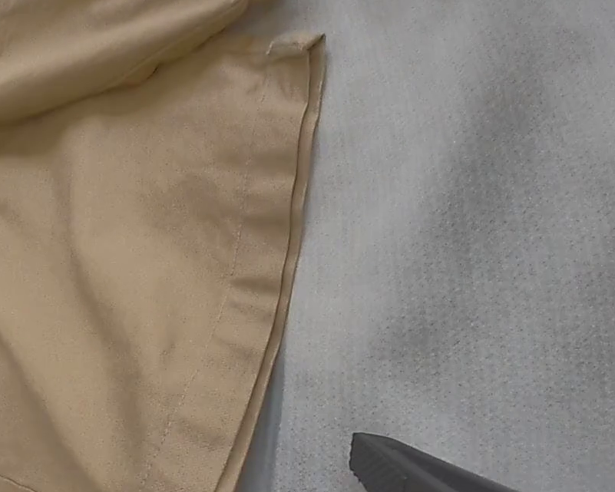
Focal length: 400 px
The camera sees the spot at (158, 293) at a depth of 0.15 m.
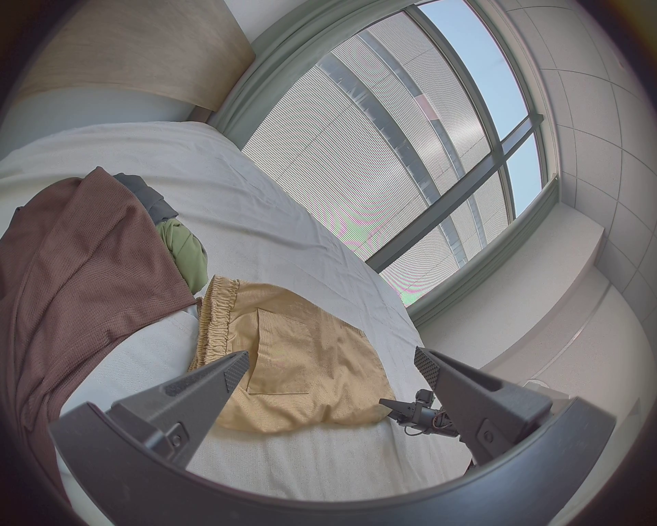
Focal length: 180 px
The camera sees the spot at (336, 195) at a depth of 1.19 m.
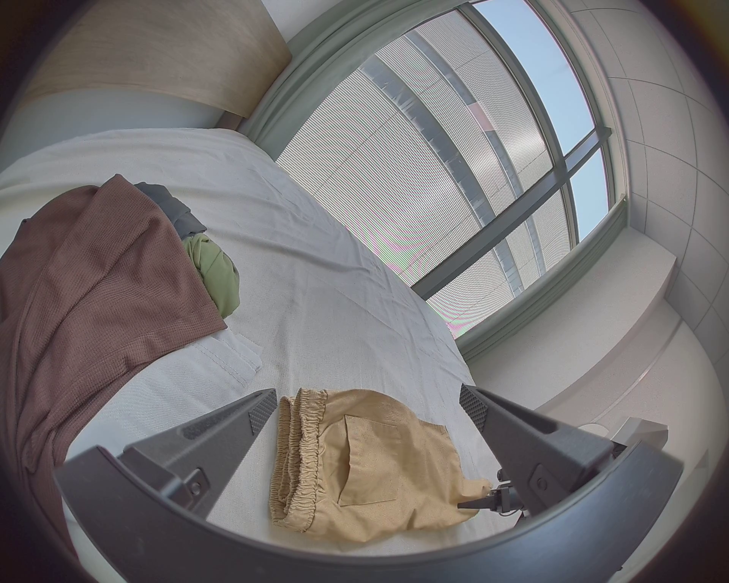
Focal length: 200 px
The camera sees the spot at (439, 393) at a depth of 0.60 m.
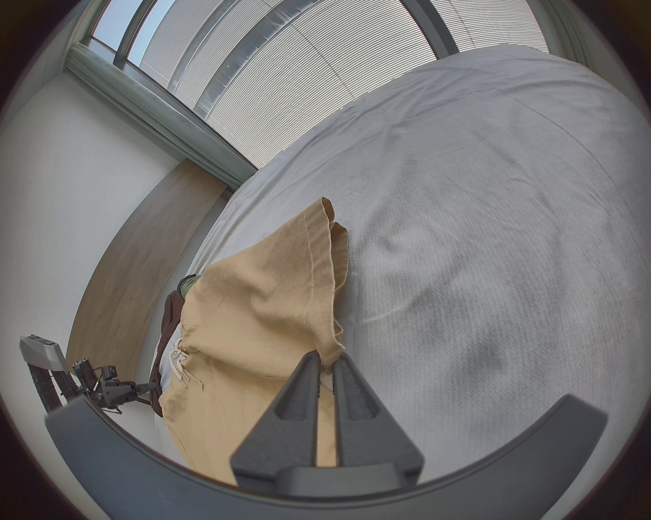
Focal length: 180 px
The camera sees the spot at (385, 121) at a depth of 0.28 m.
